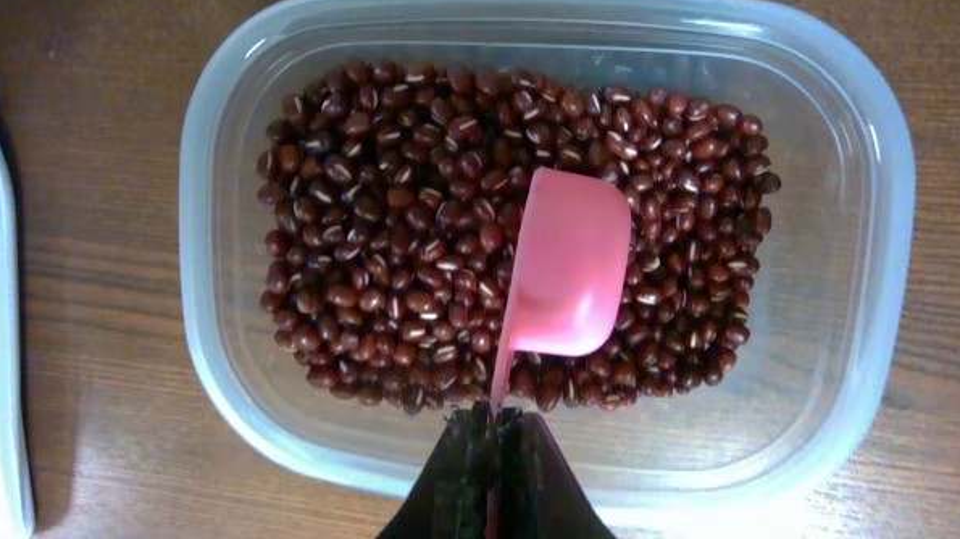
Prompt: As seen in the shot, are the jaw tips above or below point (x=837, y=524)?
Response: above

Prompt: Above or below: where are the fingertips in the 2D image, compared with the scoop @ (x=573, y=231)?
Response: below

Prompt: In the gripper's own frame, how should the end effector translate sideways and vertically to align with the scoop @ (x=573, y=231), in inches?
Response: right by 0.6 / up by 1.0

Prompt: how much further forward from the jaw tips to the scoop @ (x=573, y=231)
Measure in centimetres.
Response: 3.6

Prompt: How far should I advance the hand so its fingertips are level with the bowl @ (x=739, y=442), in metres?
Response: 0.070

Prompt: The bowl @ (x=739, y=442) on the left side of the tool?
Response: nope

